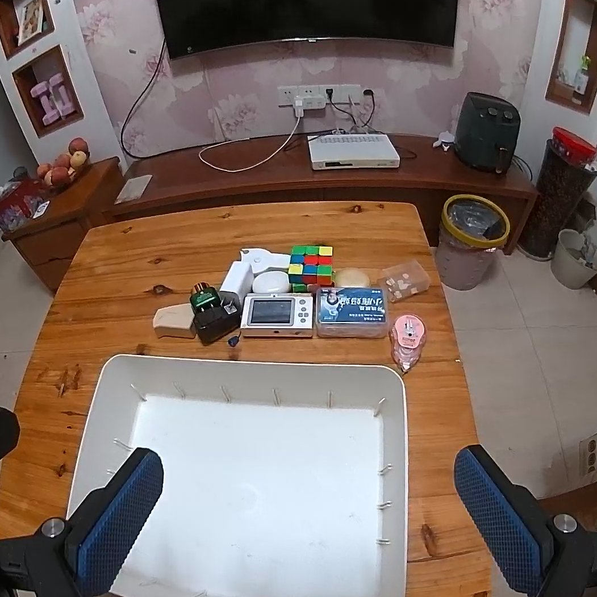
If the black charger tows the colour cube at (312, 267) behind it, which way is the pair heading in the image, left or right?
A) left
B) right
A)
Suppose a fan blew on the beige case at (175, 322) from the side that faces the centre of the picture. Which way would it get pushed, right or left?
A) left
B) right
A)
